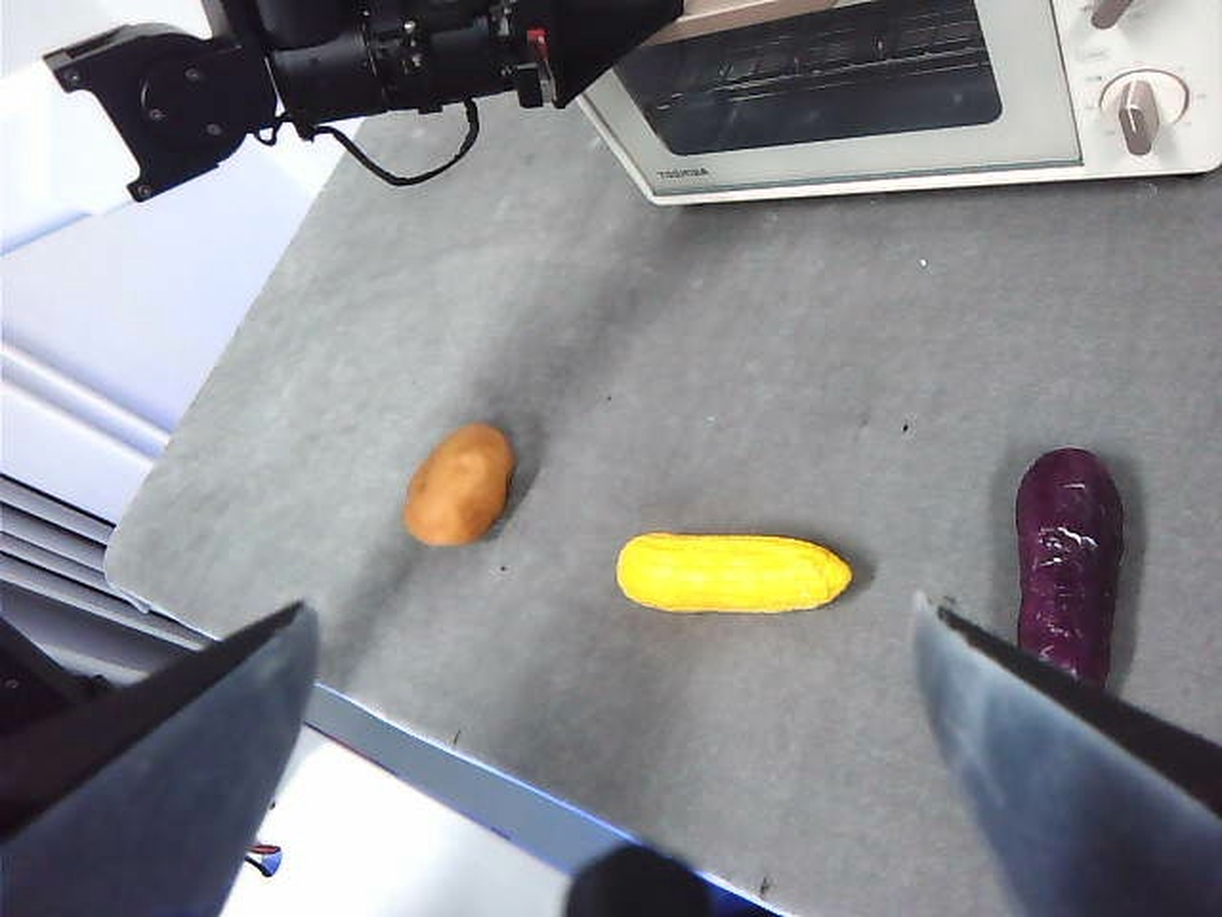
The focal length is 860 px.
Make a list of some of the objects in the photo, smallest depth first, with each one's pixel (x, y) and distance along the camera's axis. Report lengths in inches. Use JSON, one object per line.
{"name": "purple eggplant", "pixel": [1070, 507], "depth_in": 14.9}
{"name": "yellow corn", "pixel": [667, 572], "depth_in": 18.6}
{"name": "white toaster oven", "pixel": [736, 100], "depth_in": 20.6}
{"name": "brown potato", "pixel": [459, 491], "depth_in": 22.8}

